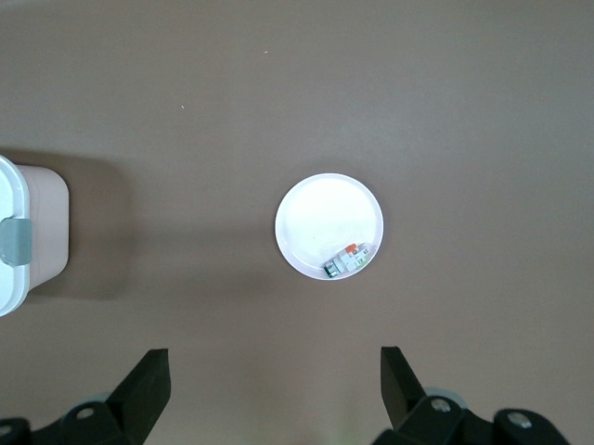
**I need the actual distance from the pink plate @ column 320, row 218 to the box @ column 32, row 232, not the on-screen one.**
0.432 meters or so.

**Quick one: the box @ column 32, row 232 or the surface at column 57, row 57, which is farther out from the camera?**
The surface at column 57, row 57 sits farther back.

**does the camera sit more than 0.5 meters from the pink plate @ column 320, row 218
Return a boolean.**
True

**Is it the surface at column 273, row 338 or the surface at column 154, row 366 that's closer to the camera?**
That's the surface at column 154, row 366.

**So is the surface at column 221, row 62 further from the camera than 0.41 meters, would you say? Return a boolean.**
True

